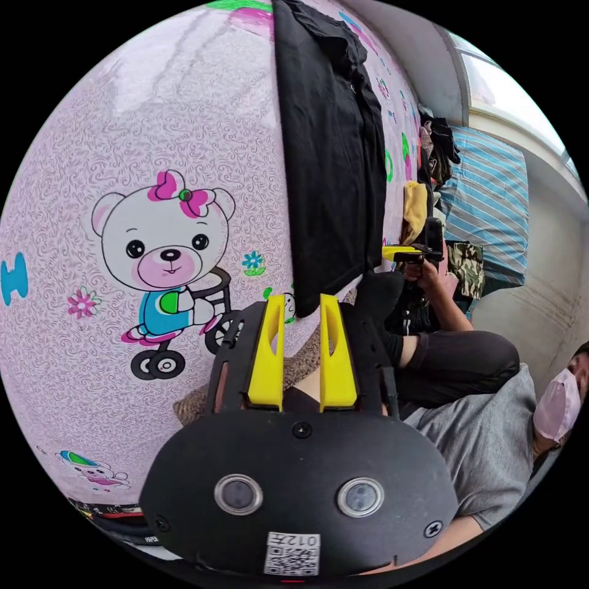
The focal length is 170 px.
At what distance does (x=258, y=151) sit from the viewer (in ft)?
0.417

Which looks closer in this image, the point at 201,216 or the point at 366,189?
the point at 201,216

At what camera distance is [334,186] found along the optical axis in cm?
21.0

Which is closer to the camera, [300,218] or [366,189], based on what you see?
[300,218]

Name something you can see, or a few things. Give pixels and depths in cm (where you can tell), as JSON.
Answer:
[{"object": "black short sleeve", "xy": [328, 153], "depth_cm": 17.7}, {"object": "pink printed bedsheet", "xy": [123, 153]}]

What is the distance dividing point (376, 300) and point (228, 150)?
31.5 cm

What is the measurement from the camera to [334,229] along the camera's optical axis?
24.0cm

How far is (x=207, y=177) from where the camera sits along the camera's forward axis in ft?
0.353

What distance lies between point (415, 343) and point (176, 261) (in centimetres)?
44.4

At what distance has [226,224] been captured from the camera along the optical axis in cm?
13.6

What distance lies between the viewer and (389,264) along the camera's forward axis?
22.48 inches

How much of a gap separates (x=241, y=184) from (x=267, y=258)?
0.264 ft

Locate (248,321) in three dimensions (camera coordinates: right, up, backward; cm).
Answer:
(-2.8, -1.3, -9.8)

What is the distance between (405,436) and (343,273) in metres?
0.279

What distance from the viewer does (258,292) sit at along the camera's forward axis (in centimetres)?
19.1

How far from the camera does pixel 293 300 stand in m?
0.241

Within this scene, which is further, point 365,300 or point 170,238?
point 365,300

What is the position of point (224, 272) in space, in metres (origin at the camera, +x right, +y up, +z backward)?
(-0.067, 0.025, -0.152)
